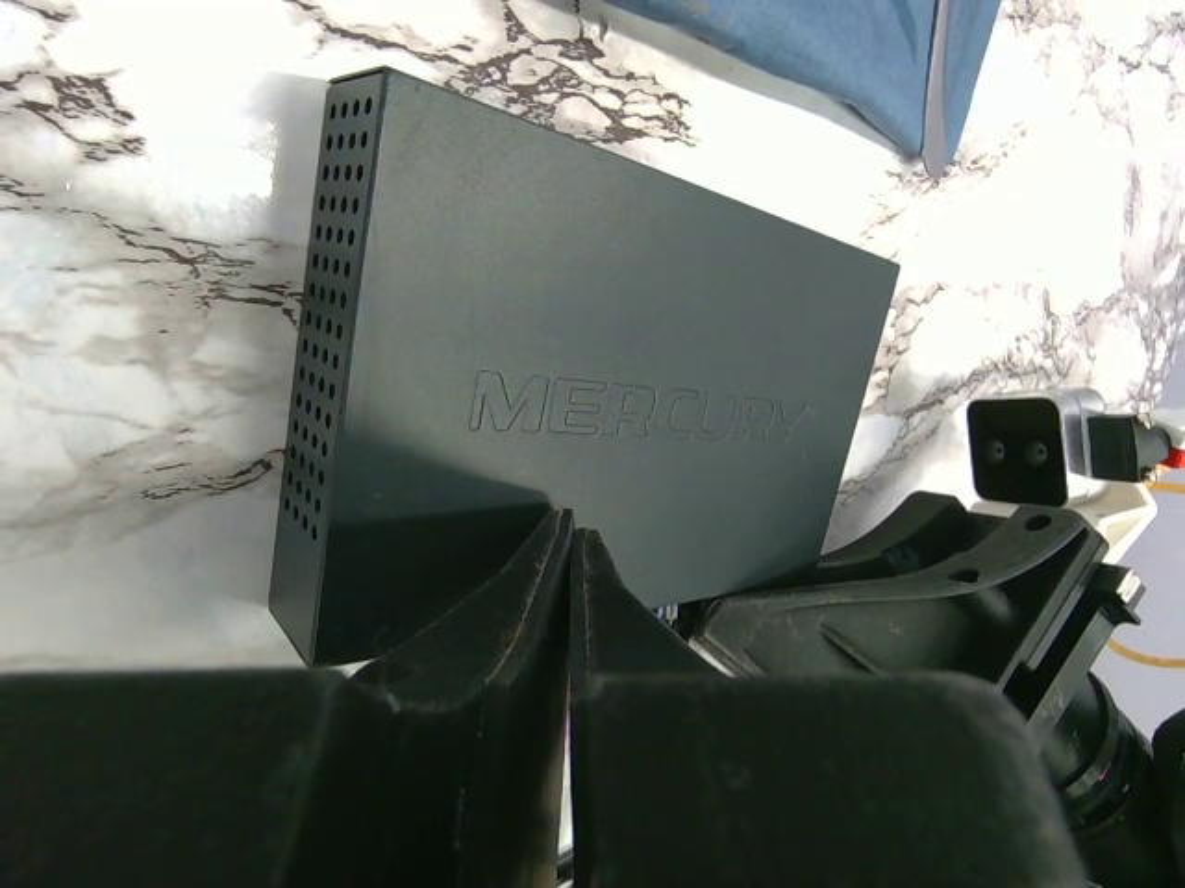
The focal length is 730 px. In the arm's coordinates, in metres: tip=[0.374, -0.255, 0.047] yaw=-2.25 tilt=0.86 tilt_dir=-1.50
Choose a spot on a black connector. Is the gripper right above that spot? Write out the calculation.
Black connector: at (1130, 448)
Where the gripper would land: (488, 501)
Gap right in the image ≈ 0.205 m
Gap up in the image ≈ -0.013 m (measured in the arm's xy plane; from this camera angle, the point appears above the landing spot)
Image right, in the arm's axes = (cos(yaw), sin(yaw)) = (cos(-2.25), sin(-2.25)) = (-0.628, -0.778)
Image up, in the arm's axes = (-sin(yaw), cos(yaw)) = (0.778, -0.628)
Move = gap right * image right + gap up * image up = 0.205 * (-0.628, -0.778) + (-0.013) * (0.778, -0.628) = (-0.139, -0.151) m
Target = tip + move = (0.374, -0.255) + (-0.139, -0.151) = (0.235, -0.406) m
Length of the move = sqrt((-0.139)^2 + (-0.151)^2) = 0.205 m
Lined up (within 0.02 m)? 0.205 >= 0.02, so no
